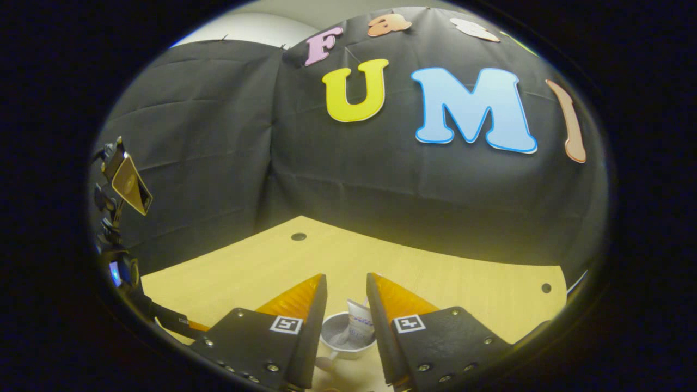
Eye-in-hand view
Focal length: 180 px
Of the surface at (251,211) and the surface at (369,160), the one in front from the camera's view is the surface at (369,160).
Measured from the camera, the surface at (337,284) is 34.9 cm away.
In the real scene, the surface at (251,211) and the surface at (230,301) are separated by 67.9 cm, point to point.
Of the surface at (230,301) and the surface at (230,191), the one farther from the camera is the surface at (230,191).
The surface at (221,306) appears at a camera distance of 22.8 cm.
